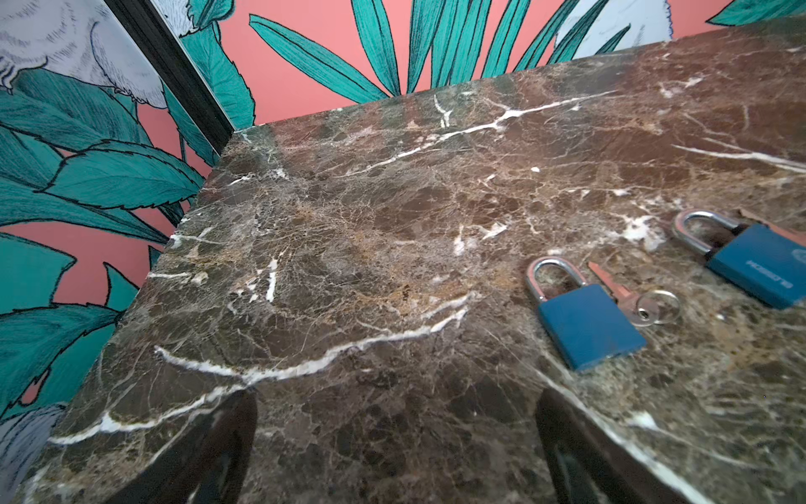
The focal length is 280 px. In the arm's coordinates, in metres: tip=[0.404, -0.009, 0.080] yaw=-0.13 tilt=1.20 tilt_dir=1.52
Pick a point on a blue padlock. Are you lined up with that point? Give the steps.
Blue padlock: at (589, 328)
Where the gripper would land, going straight down: (418, 443)
Gap right in the image ≈ 0.093 m
Gap up in the image ≈ 0.041 m
Image right, in the arm's axes = (cos(yaw), sin(yaw)) = (cos(-0.13), sin(-0.13)) = (0.992, -0.130)
Image up, in the arm's axes = (-sin(yaw), cos(yaw)) = (0.130, 0.992)
Move = gap right × image right + gap up × image up = 0.093 × (0.992, -0.130) + 0.041 × (0.130, 0.992) = (0.098, 0.029) m
Target = tip + move = (0.404, -0.009) + (0.098, 0.029) = (0.502, 0.020) m
Distance to move = √(0.098² + 0.029²) = 0.102 m
Lined up (within 0.02 m)? 0.102 ≥ 0.02, so no
